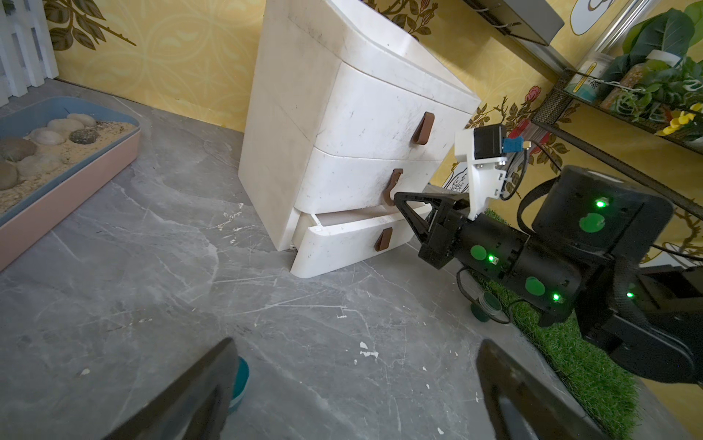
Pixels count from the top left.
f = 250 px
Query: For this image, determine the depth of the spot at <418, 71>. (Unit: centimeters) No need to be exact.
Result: 24 cm
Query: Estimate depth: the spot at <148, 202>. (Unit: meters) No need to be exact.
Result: 0.30 m
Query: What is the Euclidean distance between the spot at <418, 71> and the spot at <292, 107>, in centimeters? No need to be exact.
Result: 14 cm
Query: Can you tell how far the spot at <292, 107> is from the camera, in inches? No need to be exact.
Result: 11 in
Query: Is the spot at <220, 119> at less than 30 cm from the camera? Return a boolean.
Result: False
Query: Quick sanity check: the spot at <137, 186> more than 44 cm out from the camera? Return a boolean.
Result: False
